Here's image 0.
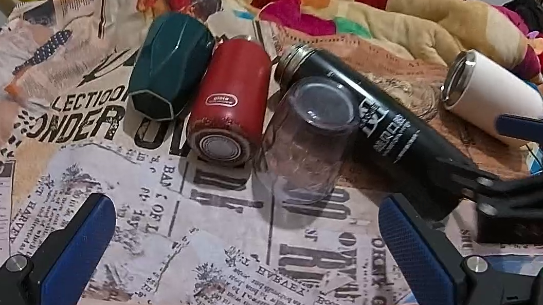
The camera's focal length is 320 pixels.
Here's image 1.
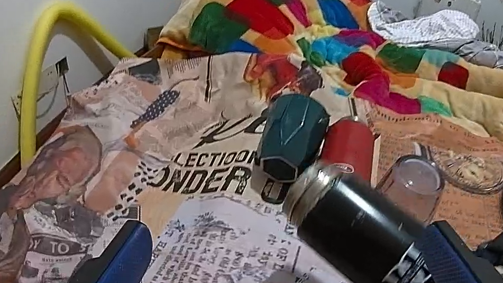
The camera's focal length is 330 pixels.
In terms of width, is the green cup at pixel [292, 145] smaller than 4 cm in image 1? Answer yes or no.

No

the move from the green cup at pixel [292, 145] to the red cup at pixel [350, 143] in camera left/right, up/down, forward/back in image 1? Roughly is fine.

6 cm right, then 0 cm up, then 0 cm forward

